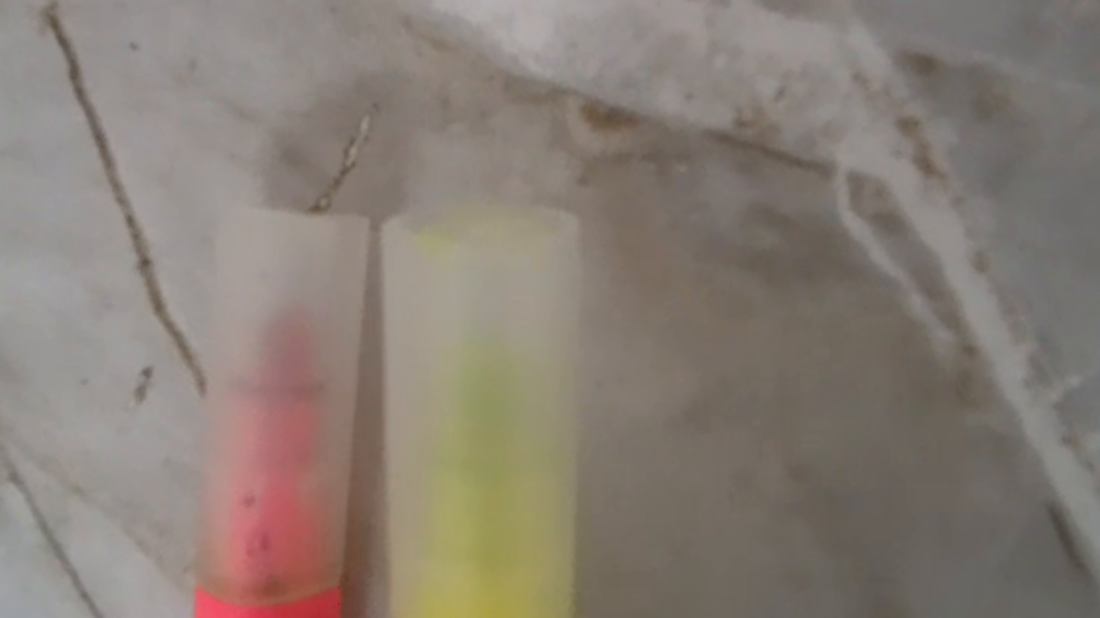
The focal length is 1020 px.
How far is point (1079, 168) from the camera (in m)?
0.098
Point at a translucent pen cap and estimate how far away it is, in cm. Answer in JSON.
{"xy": [290, 263], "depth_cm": 10.4}
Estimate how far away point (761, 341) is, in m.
0.104
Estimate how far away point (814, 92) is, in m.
0.102
